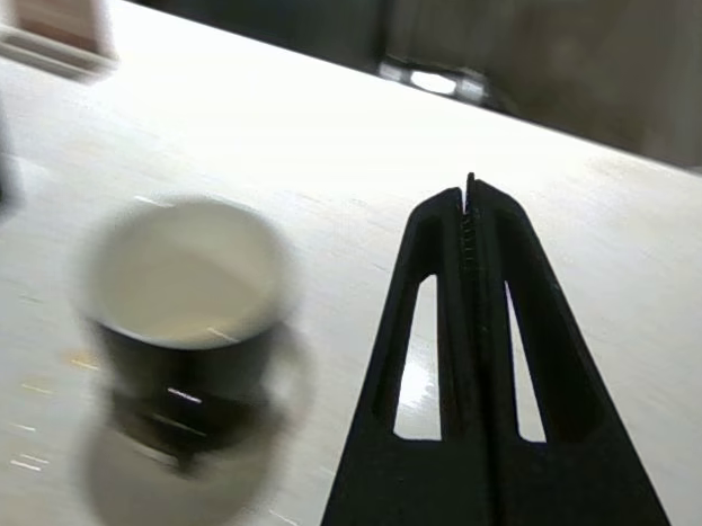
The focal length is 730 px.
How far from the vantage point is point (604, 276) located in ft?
1.608

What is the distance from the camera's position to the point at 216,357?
1.003 feet

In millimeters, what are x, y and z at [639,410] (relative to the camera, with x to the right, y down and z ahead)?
(166, 84, 406)

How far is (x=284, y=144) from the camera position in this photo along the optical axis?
0.583m

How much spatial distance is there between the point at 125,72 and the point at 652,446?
1.686ft

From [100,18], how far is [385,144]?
0.831ft

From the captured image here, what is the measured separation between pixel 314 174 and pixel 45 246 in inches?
7.61

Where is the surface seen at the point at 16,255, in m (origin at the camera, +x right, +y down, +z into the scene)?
(-0.208, -0.006, 0.472)

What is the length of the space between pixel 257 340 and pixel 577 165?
371 millimetres

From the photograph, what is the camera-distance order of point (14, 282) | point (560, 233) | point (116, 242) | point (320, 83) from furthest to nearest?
point (320, 83) → point (560, 233) → point (14, 282) → point (116, 242)

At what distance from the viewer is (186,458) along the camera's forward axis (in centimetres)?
37.1

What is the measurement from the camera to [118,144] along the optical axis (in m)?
0.567

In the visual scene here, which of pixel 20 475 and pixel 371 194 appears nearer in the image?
pixel 20 475

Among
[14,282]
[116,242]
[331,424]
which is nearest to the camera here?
[116,242]

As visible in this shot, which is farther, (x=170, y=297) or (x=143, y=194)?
(x=143, y=194)

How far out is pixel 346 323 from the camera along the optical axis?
445mm

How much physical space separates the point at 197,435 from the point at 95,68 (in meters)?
0.409

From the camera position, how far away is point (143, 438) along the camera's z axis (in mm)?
369

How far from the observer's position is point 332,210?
1.724 feet

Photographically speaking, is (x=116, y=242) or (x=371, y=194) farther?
(x=371, y=194)

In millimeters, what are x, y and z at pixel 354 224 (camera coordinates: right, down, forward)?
(4, -28, 514)

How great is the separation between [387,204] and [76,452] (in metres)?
0.266

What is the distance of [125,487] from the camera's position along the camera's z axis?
35.9 cm
